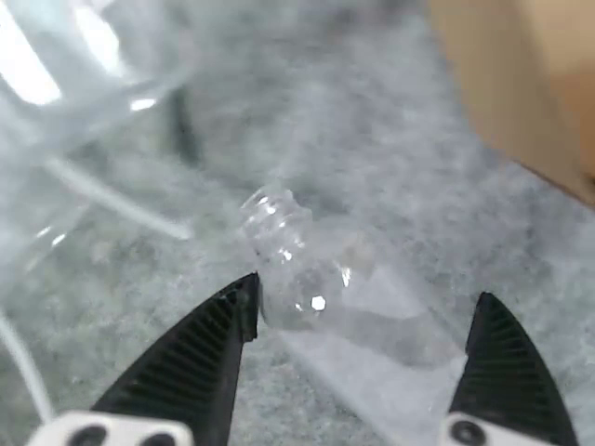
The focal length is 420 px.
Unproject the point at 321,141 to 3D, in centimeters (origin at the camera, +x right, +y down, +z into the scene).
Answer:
(0.8, -2.4, 12.3)

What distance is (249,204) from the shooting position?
130mm

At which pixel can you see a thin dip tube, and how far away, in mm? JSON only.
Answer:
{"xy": [121, 202], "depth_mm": 129}

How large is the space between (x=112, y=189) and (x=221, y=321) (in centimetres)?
5.3

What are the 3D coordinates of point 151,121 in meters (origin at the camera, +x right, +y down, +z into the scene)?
(-0.040, -0.028, 0.118)

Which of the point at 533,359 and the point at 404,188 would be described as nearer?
the point at 533,359

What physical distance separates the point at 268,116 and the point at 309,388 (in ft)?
0.358

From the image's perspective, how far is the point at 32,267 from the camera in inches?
5.46

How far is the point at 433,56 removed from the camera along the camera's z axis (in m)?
0.115

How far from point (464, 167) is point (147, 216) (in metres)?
0.099

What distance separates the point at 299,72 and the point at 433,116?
0.041 metres

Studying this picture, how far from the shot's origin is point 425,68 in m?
0.116

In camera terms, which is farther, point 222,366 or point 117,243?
point 117,243

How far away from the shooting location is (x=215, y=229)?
0.442ft

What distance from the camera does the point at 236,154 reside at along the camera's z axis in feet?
0.405

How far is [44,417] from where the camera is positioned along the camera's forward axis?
166 millimetres

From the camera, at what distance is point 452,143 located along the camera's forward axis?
0.126m
